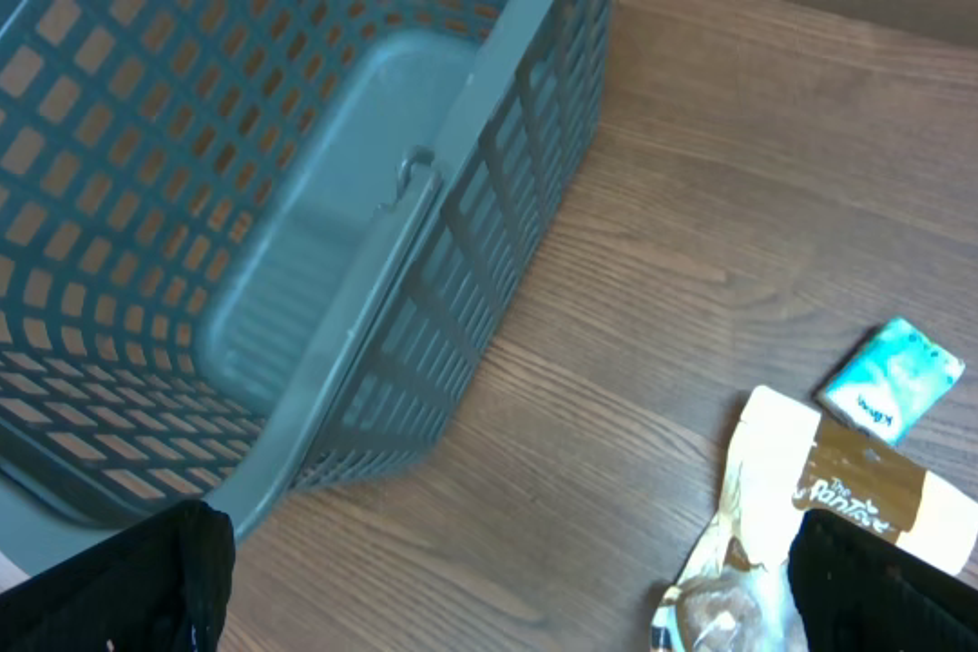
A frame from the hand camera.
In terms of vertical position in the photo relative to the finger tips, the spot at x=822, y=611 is further down.
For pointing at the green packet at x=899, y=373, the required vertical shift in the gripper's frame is down.
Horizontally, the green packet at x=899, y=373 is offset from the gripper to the right.
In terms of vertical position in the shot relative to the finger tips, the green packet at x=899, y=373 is further up.
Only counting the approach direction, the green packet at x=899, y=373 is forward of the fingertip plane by 25.6 centimeters.
